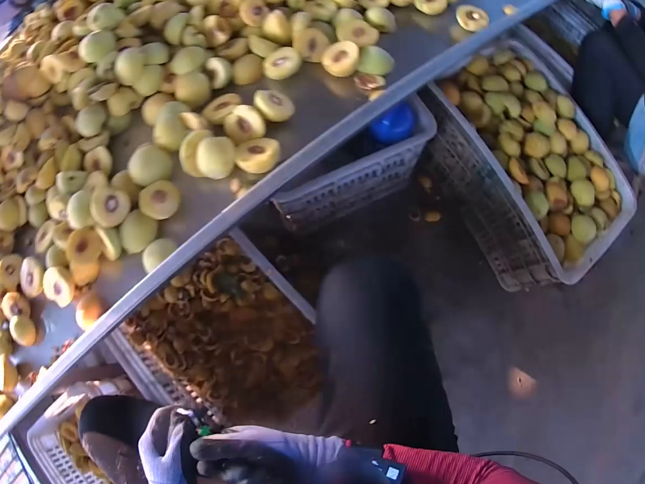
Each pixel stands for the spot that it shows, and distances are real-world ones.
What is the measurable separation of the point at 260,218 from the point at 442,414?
23.77 inches

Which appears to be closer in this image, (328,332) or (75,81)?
(328,332)

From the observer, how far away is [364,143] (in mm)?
678

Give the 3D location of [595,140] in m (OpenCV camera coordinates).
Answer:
(0.669, -0.244, 0.600)

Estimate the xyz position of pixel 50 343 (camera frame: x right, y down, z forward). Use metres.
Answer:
(-0.479, 0.182, 0.442)

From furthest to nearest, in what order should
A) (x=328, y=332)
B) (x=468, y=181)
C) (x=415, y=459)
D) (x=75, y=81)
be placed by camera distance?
(x=468, y=181) → (x=75, y=81) → (x=328, y=332) → (x=415, y=459)

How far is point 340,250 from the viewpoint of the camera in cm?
85.9

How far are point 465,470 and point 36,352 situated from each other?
698 mm

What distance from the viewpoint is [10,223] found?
0.464 meters

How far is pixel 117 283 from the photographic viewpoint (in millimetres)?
473

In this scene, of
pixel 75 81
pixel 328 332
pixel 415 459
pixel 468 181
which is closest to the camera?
pixel 415 459

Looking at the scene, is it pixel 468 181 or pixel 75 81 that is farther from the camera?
pixel 468 181

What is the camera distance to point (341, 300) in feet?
1.281

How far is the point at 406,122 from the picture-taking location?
61.6 centimetres

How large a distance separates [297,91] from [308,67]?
1.84 inches

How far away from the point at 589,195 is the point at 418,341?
54.3 cm

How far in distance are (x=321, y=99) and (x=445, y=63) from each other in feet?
0.705

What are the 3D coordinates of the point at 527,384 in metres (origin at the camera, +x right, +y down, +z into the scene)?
(0.550, 0.372, 0.727)

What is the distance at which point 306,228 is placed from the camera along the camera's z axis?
0.823 m

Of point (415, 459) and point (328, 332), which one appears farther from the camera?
point (328, 332)

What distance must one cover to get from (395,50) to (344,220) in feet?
1.385

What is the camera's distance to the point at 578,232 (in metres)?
0.570

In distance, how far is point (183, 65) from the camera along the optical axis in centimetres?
48.4
